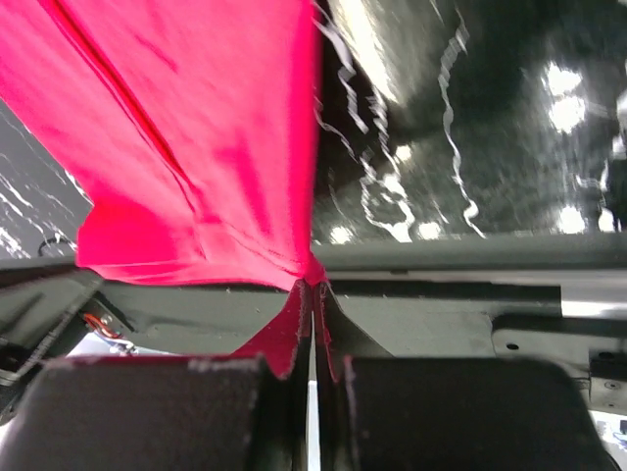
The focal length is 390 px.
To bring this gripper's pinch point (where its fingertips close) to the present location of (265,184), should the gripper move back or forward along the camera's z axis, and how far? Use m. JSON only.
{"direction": "forward", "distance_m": 0.045}

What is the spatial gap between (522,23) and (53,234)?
41.9 centimetres

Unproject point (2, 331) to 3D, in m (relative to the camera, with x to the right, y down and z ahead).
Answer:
(-0.200, 0.058, 0.241)

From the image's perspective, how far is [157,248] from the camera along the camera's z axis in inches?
10.26

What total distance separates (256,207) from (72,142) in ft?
0.434

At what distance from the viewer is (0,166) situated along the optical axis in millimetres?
322

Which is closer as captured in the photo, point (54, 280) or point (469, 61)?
point (469, 61)

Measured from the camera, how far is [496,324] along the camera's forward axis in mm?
205

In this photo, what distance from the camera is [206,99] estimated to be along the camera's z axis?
0.582 ft

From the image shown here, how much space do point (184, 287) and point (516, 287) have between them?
10.33 inches

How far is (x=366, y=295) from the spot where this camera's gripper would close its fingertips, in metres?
0.096

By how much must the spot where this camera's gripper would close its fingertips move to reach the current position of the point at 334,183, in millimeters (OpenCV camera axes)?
(10, -47, 38)

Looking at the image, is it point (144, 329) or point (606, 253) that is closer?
point (606, 253)

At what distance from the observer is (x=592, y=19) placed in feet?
0.353

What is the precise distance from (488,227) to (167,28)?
0.162 m

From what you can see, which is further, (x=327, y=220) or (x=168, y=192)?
(x=168, y=192)

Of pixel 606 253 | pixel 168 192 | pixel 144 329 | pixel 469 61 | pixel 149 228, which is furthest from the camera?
pixel 144 329

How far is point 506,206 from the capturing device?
6.23 inches

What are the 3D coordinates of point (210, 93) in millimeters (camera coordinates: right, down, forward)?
(-49, -67, 174)

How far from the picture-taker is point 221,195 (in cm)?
21.6

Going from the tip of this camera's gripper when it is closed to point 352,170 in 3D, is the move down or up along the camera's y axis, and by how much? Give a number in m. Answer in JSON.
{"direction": "up", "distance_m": 0.051}

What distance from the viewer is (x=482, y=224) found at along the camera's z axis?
16.9 cm

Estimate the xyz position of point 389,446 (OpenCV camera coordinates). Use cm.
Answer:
(0.6, 1.6, 3.0)

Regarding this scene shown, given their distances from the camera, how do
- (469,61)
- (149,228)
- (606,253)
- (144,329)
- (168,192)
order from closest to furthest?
(469,61)
(606,253)
(168,192)
(149,228)
(144,329)

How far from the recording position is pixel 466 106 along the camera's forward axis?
0.452 feet

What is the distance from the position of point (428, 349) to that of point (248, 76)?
0.193 m

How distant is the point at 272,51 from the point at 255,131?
0.129 feet
